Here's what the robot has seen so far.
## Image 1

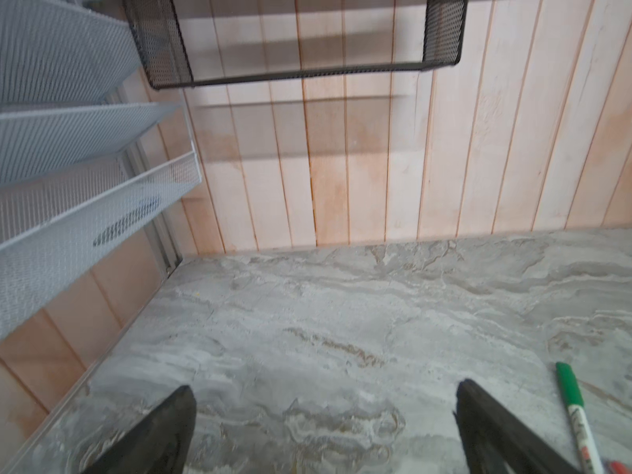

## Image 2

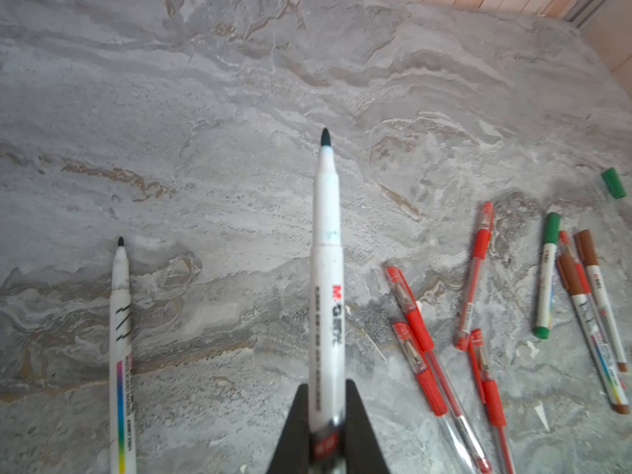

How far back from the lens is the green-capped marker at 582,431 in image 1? about 201 mm
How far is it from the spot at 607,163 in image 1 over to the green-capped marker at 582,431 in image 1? about 459 mm
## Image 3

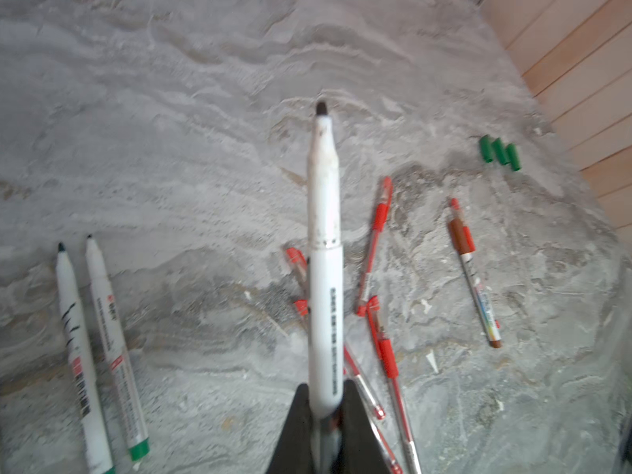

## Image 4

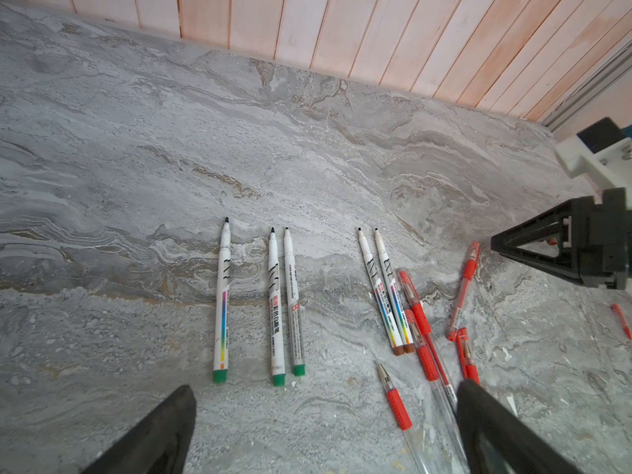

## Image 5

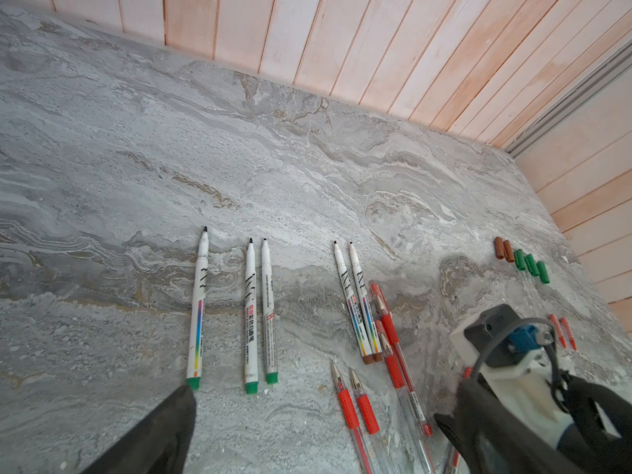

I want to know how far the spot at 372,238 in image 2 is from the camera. about 226 mm
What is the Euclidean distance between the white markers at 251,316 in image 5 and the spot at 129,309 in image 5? about 91 mm
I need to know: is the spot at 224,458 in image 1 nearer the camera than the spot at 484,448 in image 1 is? no
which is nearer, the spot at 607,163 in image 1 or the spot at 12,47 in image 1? the spot at 12,47 in image 1
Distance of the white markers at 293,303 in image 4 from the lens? about 233 mm
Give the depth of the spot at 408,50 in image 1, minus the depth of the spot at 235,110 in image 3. 136 mm
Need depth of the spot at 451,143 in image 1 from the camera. about 442 mm
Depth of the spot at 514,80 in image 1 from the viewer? about 403 mm
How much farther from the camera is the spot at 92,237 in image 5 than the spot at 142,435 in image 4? 154 mm
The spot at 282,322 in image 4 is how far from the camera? about 232 mm
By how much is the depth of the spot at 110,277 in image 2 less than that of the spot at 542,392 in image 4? 112 mm
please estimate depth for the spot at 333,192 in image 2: about 86 mm
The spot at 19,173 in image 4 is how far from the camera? about 224 mm
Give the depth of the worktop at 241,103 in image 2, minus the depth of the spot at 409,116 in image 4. -218 mm
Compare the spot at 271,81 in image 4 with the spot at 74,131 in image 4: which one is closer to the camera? the spot at 74,131 in image 4
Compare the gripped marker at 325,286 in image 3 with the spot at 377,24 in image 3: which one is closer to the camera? the gripped marker at 325,286 in image 3
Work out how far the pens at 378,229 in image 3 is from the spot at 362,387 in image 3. about 134 mm
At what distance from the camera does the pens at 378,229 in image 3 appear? about 264 mm
